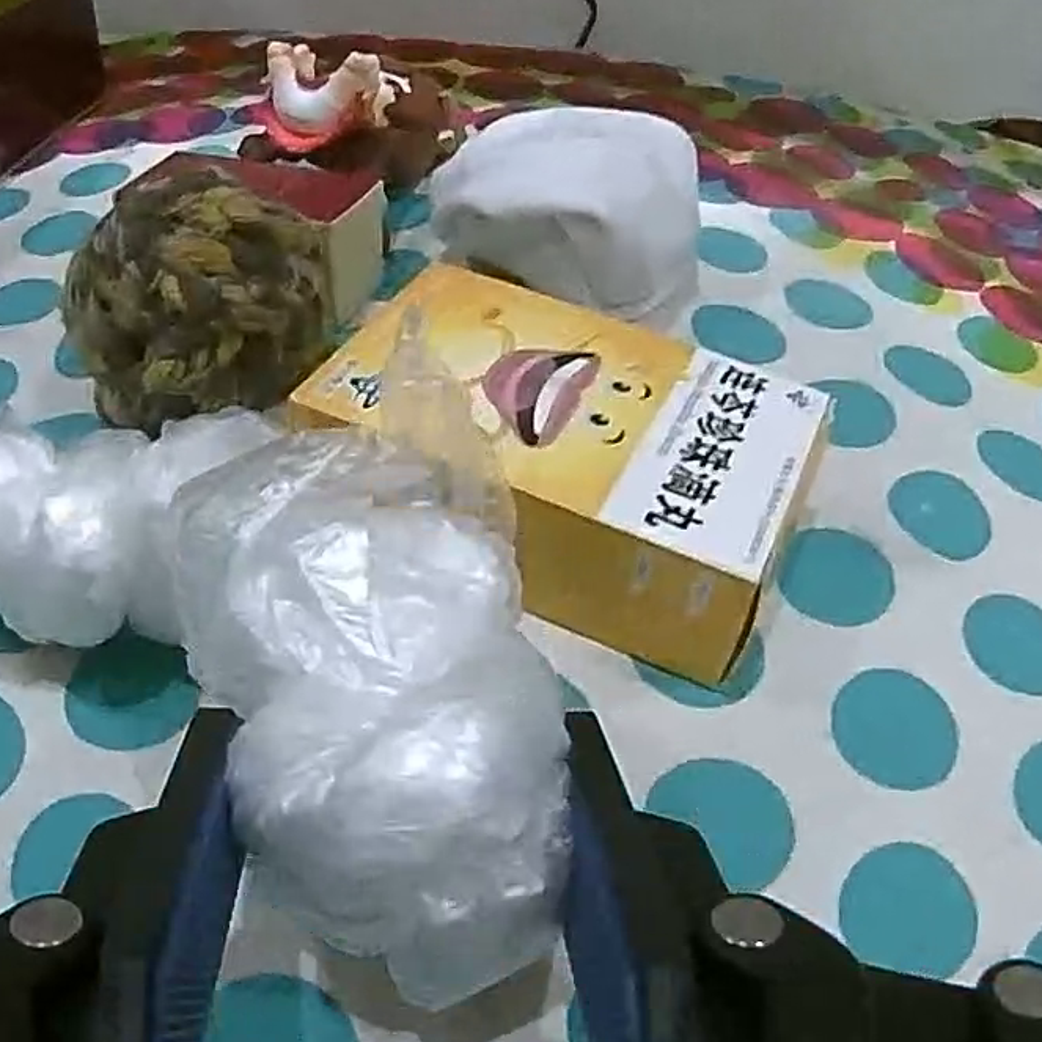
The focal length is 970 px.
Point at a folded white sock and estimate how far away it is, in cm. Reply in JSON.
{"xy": [572, 205], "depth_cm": 20.1}
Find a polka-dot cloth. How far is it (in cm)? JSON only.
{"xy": [1028, 715], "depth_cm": 14.6}
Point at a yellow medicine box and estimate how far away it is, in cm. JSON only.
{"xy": [604, 464], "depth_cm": 15.2}
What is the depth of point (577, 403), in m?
0.162
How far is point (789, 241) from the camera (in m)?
0.259
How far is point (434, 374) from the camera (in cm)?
15.1
